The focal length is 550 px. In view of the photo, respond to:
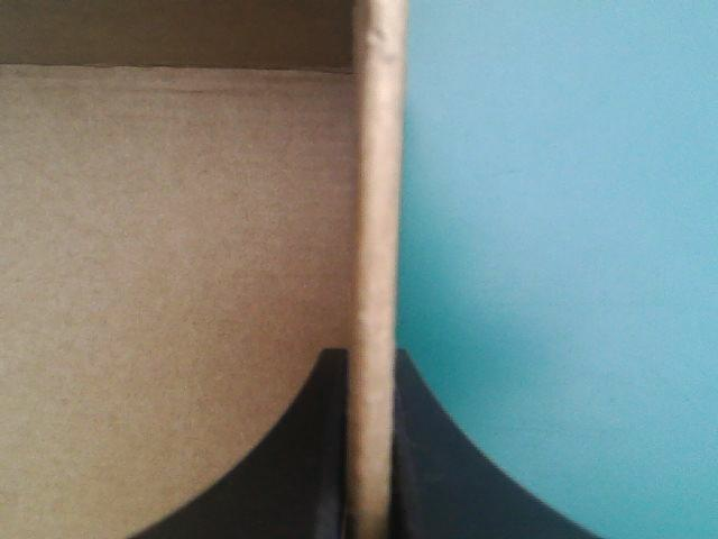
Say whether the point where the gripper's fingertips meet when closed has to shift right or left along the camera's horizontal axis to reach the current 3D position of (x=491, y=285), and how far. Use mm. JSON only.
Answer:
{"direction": "right", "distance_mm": 43}

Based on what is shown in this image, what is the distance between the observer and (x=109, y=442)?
183 millimetres

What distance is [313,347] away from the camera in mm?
175

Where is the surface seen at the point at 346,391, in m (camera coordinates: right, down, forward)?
(-0.002, 0.026, 0.098)

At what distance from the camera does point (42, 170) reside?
0.578ft

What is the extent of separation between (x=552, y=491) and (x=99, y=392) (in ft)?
0.49

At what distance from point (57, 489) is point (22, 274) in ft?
0.24

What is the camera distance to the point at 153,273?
17.6cm

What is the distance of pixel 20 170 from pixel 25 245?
0.02 m

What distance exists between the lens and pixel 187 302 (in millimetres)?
176

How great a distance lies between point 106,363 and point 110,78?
0.293 ft

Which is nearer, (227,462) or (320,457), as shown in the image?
(320,457)

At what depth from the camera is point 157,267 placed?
0.18 m

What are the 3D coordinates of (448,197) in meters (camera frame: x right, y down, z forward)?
(0.030, -0.015, 0.182)

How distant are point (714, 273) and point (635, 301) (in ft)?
0.08

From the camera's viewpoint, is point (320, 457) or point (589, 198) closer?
point (320, 457)

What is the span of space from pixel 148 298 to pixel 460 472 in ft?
0.43

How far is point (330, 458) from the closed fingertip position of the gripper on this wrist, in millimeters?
45

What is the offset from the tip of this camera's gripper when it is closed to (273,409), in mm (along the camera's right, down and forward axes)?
(-28, 21, 55)

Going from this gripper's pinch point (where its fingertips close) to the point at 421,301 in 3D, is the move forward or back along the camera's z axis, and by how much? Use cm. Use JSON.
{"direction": "forward", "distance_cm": 6.2}

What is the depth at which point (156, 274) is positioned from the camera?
17.6cm

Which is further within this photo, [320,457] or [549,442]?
[549,442]

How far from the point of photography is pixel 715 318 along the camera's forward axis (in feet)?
0.58

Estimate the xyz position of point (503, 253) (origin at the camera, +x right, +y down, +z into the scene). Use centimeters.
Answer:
(4.7, 0.3, 18.1)

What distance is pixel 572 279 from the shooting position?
0.590 ft
